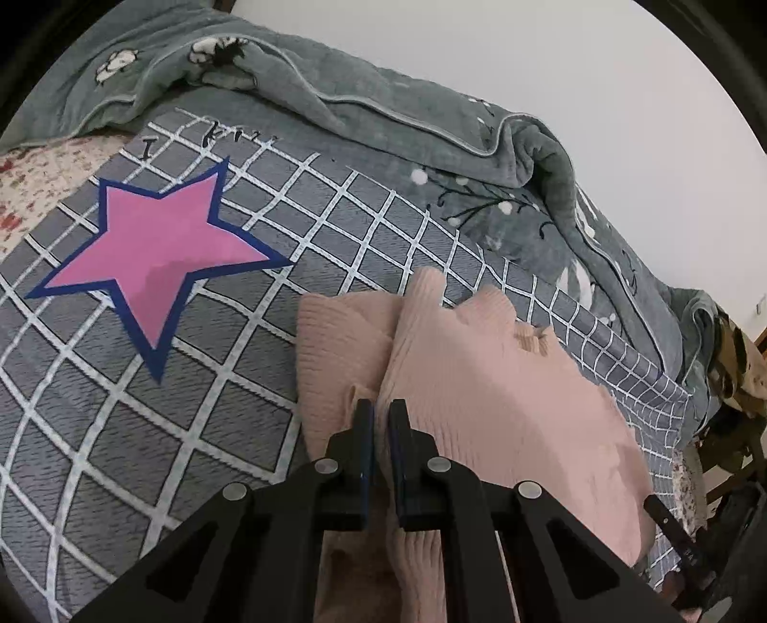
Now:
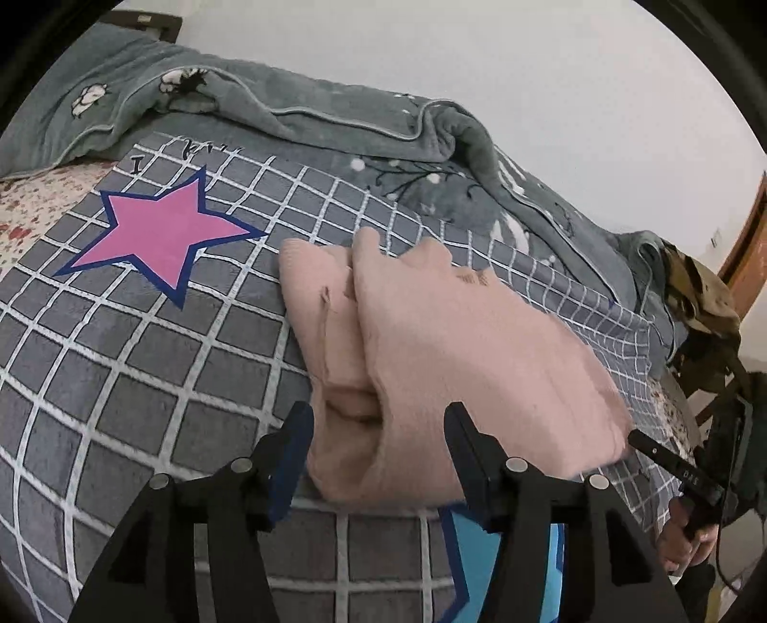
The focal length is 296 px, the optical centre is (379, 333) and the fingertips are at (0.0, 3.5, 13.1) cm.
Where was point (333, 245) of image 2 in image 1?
[377, 288]
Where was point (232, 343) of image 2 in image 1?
[221, 446]
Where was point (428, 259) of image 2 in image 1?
[486, 314]
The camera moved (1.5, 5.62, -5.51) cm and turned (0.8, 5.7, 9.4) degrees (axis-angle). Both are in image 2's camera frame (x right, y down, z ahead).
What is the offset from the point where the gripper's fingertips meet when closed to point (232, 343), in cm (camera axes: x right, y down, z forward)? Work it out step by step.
Same point in image 1: (221, 446)
Lens distortion: too large to triangulate
Depth by eye ~ 15.5 cm
Right of the camera ~ -8.4 cm
Down from the camera ~ 0.6 cm
From the fingertips = (right, down, depth) - fingertips = (-8.4, 0.6, 15.5) - (0.0, 3.5, 13.1) = (-8.4, -2.9, 2.4) cm
Would closing now pinch that exact spot? no
